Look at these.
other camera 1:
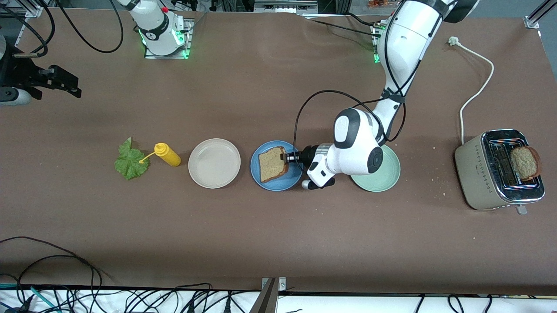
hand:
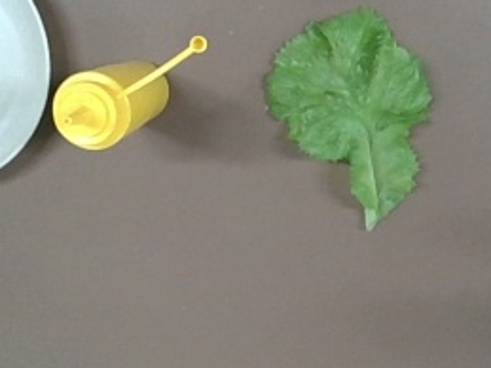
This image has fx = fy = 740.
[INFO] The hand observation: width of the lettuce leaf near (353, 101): 5.7 inches
